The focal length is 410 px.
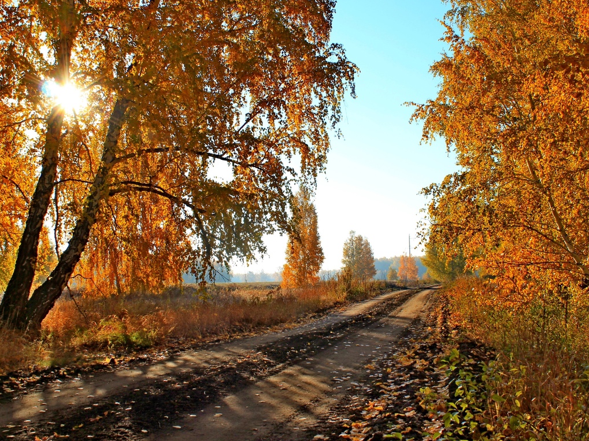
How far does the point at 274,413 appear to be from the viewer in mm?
5225

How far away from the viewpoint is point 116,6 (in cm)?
835

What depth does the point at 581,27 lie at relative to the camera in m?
7.71

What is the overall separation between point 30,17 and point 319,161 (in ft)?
22.9

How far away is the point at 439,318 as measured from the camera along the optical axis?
15.0 meters

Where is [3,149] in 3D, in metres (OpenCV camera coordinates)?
(-6.81, -1.68, 9.57)

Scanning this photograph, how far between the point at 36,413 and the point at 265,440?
293 centimetres

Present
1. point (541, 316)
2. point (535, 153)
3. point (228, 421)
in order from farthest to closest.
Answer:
1. point (535, 153)
2. point (541, 316)
3. point (228, 421)

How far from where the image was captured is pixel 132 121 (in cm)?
741

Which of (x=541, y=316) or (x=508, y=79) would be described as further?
(x=508, y=79)

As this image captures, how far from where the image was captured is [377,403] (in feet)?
17.7

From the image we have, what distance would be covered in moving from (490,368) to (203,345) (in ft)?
23.4

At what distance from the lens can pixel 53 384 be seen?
6445mm

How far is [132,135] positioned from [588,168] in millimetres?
7938

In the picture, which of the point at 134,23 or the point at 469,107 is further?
the point at 469,107

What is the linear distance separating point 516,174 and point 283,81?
6353 millimetres

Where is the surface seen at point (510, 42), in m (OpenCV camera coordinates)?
(5.63, -4.66, 10.39)

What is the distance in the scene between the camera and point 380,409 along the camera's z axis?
5.12 m

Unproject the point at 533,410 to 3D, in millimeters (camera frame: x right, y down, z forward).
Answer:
(2420, 1922, 4116)

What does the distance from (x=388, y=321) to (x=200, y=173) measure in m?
9.30

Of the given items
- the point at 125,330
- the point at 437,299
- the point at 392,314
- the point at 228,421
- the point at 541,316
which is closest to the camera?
the point at 228,421

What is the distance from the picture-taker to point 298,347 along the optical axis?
976 centimetres

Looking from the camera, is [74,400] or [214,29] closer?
[74,400]
